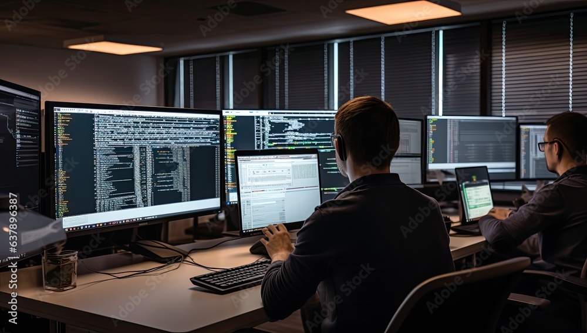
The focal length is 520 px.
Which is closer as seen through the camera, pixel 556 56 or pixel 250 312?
pixel 250 312

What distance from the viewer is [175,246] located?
2.15 metres

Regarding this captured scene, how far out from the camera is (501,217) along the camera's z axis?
2645mm

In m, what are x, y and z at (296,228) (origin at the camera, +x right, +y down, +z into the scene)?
(0.01, 0.26, 2.17)

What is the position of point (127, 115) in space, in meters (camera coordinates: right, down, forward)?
(-0.57, -0.17, 1.79)

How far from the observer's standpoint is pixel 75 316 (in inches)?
52.7

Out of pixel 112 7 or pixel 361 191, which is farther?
pixel 112 7

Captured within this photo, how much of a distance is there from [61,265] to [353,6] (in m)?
3.78

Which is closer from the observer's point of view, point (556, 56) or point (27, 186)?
point (27, 186)

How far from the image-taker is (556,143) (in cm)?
241

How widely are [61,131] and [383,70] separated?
4769 millimetres

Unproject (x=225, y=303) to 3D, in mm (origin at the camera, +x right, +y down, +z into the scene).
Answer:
(-181, 365, 1401)

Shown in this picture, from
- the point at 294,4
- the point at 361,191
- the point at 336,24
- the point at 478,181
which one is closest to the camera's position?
the point at 361,191

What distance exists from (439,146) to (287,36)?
3.48 meters

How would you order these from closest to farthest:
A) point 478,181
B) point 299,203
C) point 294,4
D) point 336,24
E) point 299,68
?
point 299,203, point 478,181, point 294,4, point 336,24, point 299,68

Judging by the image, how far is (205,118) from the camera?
2084mm

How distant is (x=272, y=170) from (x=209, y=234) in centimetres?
53

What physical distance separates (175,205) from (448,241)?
102cm

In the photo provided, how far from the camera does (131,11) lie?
195 inches

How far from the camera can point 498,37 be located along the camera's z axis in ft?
16.9

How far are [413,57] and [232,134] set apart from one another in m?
3.99

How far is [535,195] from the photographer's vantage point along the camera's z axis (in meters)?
2.38

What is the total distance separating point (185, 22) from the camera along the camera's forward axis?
5.46 metres
